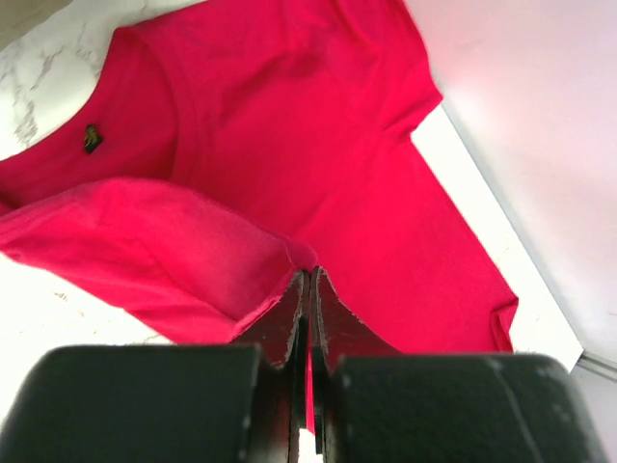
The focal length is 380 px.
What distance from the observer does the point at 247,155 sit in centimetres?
33.8

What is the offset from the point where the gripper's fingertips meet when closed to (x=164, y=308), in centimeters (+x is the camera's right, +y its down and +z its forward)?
(-11.9, 4.2, 15.4)

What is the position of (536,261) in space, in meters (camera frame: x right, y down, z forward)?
(0.346, 0.045, 0.583)

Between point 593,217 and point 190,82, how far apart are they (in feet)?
1.481

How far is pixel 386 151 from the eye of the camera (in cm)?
41.0

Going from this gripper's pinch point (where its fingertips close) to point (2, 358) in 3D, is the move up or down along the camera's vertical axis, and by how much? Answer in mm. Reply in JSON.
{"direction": "down", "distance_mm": 75}

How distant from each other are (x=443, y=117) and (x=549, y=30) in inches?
6.04

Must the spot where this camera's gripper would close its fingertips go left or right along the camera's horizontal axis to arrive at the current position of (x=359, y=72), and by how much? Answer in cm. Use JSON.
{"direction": "right", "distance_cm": 4.6}

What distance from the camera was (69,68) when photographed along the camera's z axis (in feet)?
0.880

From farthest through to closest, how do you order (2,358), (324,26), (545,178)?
(545,178)
(324,26)
(2,358)

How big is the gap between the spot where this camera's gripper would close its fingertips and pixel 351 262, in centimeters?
26.9

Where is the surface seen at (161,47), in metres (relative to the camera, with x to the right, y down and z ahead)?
(-0.117, -0.141, 0.286)

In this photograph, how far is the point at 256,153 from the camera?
341mm

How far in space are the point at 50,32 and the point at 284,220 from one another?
228 millimetres

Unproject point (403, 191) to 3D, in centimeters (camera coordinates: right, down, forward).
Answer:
(10.2, -4.7, 43.2)

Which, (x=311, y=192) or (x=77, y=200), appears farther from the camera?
(x=311, y=192)

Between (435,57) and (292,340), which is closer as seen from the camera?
(292,340)

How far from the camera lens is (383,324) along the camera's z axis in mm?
454

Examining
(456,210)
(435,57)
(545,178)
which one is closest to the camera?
(435,57)

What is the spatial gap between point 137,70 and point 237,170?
10.8cm

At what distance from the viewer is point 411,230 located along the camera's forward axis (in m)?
0.449

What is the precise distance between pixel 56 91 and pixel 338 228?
0.873 feet

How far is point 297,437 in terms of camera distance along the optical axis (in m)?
0.066

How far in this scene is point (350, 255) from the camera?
41.3cm

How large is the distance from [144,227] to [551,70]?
14.05 inches

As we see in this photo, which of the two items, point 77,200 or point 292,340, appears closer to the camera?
point 292,340

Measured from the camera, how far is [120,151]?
0.950ft
